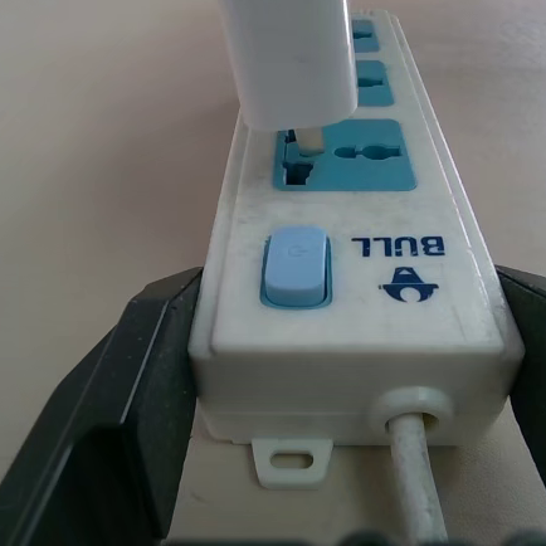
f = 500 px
Camera directions only: what left/right, up/down and forward/back move takes the long narrow white power strip at (356, 308) to the small rounded white charger at (284, 29)? Answer in inches. Left by 0 inches, up by 2 inches, back by 0 inches.
To be placed on the small rounded white charger, does the pale blue end switch have to go down or up in the frame? Up.
Is the pale blue end switch less than 1 inch wide? Yes.
